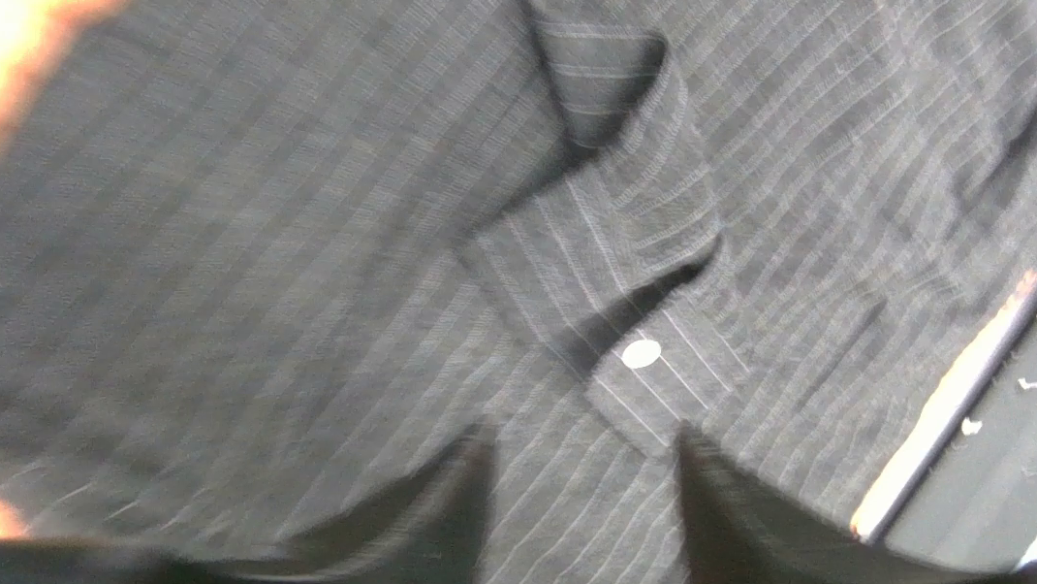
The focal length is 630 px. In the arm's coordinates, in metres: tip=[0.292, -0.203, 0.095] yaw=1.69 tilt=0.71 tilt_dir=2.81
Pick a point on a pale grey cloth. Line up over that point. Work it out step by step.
Pale grey cloth: pixel (343, 216)
Spot straight below the gripper: (499, 351)
Error right in the picture ~ -0.050 m
Error up in the picture ~ 0.047 m
Picture right, in the arm's axes = (cos(yaw), sin(yaw)) = (cos(1.69), sin(1.69)) = (-0.119, 0.993)
Picture up, in the arm's axes = (-sin(yaw), cos(yaw)) = (-0.993, -0.119)
Move = error right * picture right + error up * picture up = -0.050 * (-0.119, 0.993) + 0.047 * (-0.993, -0.119) = (-0.041, -0.055) m
New position = tip + move = (0.292, -0.203) + (-0.041, -0.055) = (0.251, -0.258) m
Distance to move = sqrt((-0.041)**2 + (-0.055)**2) = 0.069 m
Already lined up (within 0.02 m)? 0.069 >= 0.02, so no
